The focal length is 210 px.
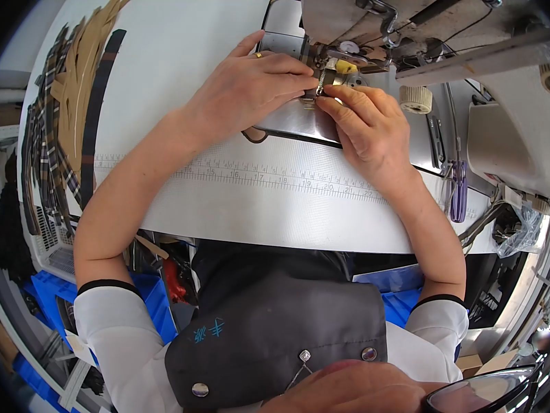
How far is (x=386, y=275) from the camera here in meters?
0.602

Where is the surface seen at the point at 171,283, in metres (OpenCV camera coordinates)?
(-0.484, 0.350, 0.847)

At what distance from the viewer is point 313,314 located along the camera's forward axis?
0.606 ft

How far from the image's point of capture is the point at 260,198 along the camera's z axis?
0.224 metres

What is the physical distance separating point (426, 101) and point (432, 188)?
8.55 inches

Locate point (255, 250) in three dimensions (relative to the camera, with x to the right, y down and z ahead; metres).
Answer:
(-0.036, 0.079, 0.371)

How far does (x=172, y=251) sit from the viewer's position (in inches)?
34.13

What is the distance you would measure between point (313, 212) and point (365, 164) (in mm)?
80

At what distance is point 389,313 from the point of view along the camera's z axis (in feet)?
1.708

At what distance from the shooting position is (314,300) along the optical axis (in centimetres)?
19.0

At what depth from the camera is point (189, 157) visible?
0.573 ft

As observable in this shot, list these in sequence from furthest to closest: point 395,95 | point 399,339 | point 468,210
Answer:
1. point 468,210
2. point 395,95
3. point 399,339

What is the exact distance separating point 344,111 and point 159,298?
61.5 centimetres

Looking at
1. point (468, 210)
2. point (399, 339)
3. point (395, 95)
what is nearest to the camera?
point (399, 339)

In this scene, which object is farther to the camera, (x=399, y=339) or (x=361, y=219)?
(x=361, y=219)

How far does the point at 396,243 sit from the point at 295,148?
0.185 meters

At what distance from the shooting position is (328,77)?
0.190 metres

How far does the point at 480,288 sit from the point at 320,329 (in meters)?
2.236

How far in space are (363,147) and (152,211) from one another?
0.754 ft

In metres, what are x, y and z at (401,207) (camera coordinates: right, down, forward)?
(0.140, 0.000, 0.204)

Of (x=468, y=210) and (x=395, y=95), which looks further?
(x=468, y=210)

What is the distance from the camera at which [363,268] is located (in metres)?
1.163
